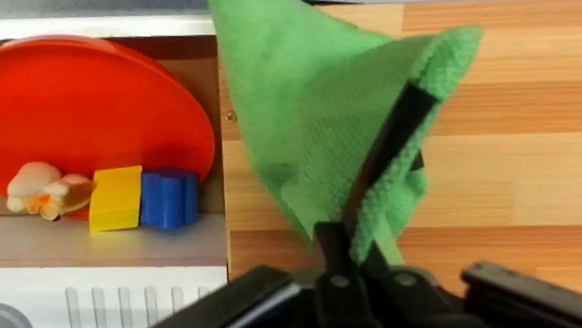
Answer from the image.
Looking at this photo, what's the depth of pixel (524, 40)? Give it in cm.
Approximately 32 cm
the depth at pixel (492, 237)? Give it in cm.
Approximately 35 cm
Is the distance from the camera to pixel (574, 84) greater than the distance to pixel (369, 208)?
Yes
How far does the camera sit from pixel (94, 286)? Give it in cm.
Approximately 36 cm
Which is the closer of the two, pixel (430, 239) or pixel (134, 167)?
Pixel (430, 239)
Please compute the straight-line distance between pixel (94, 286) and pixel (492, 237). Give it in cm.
Approximately 27 cm
